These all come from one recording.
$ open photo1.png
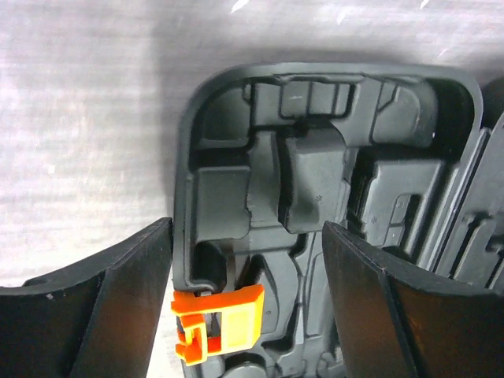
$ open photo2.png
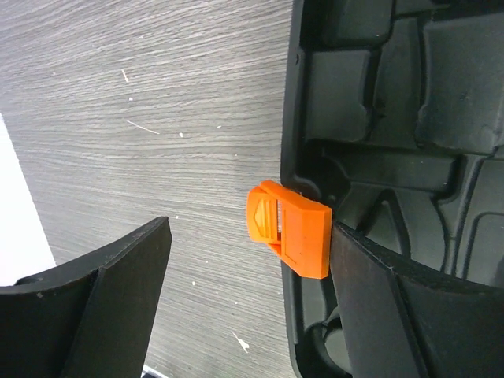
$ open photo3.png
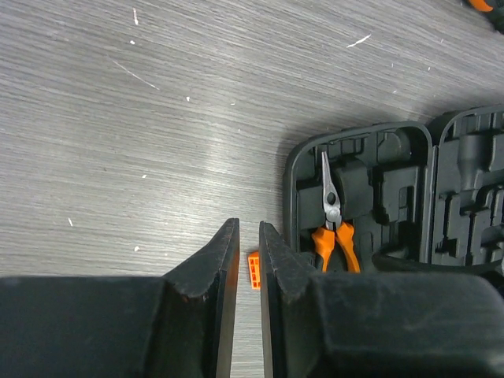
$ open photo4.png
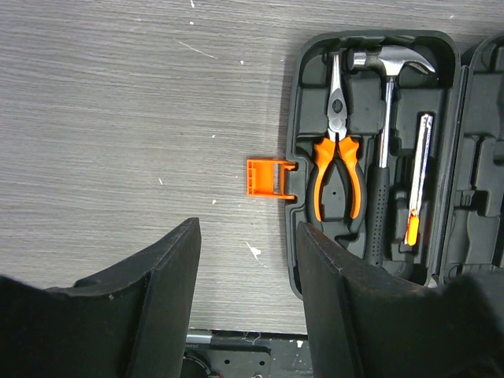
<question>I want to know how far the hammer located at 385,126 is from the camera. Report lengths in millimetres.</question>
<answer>276mm</answer>
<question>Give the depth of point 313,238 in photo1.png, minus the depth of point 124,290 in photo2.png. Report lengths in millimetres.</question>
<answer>70mm</answer>
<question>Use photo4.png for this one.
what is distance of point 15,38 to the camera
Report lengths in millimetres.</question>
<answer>273mm</answer>
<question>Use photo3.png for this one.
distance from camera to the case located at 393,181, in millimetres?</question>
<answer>292mm</answer>
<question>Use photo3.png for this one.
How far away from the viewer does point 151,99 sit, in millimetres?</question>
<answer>241mm</answer>
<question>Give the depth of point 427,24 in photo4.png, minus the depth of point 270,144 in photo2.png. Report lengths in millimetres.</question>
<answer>90mm</answer>
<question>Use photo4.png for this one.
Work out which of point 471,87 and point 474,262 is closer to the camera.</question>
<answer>point 471,87</answer>
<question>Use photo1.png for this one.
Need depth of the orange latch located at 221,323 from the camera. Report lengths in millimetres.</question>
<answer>151mm</answer>
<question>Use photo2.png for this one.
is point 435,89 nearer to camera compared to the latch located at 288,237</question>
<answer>yes</answer>
